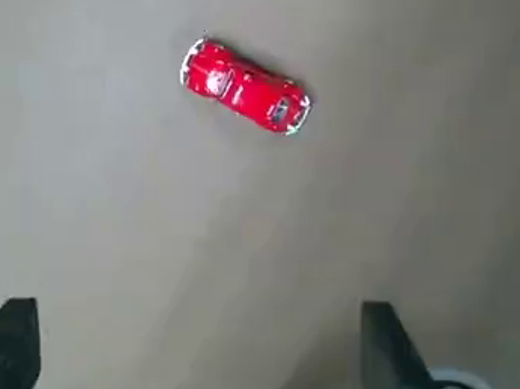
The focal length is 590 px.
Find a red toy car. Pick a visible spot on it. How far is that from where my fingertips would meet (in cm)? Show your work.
Where the fingertips would meet: at (203, 313), depth: about 15.6 cm
Red toy car: at (269, 99), depth: about 49.8 cm
Forward = object depth - fingertip depth = 49.8 - 15.6 = 34.2 cm
Right of the fingertips: about 3.9 cm
Down from the fingertips: about -7.1 cm
Straight-line distance = sqrt(forward^2 + right^2 + down^2) = sqrt(34.2^2 + 3.9^2 + (-7.1)^2) = 35.1 cm
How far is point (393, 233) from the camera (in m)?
0.552
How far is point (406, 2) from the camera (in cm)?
50.2
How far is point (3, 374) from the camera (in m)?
0.122
